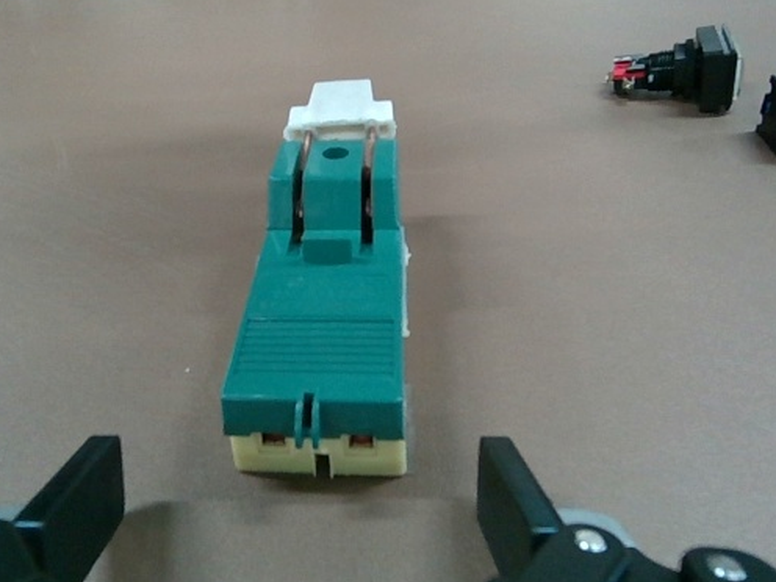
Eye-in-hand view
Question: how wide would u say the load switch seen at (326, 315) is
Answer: 4.3 cm

